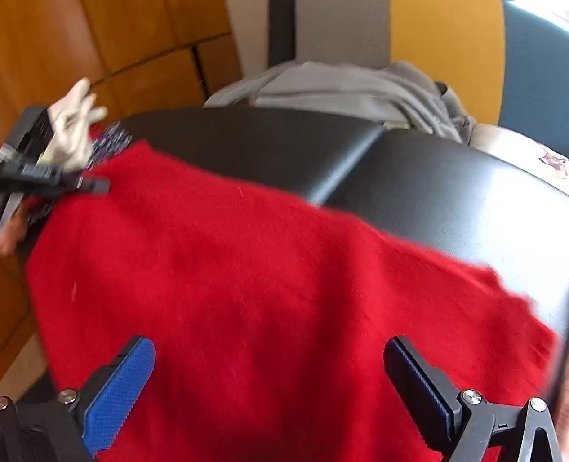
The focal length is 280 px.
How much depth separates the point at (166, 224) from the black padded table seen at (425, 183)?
Around 0.062 metres
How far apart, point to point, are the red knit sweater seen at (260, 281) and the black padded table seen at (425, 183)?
Around 0.231 metres
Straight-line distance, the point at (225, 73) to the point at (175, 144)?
Around 1.056 metres
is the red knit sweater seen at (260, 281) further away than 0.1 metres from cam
Yes
